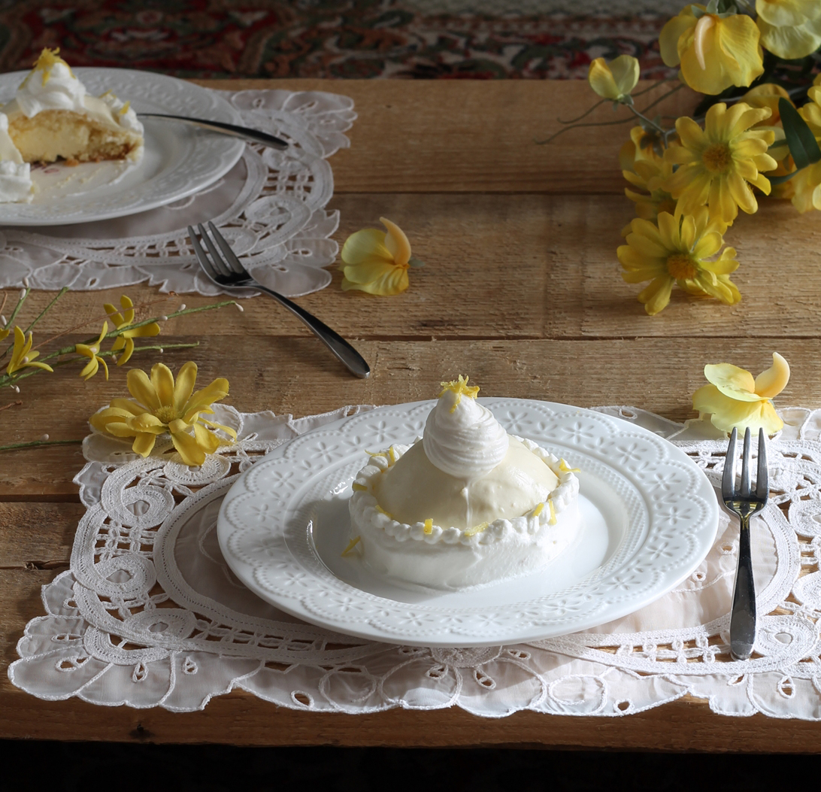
[request] What's the fork handle seen at (743, 599)'s width?
[reply] 0.9 centimetres
[request] Which has the bigger maximum extent, the white dessert plate seen at (541, 604) or the yellow chrysanthemum seen at (167, 412)?
[reply] the white dessert plate
[request] the fork handle seen at (743, 599) vs the yellow chrysanthemum seen at (167, 412), which is further away
[reply] the yellow chrysanthemum
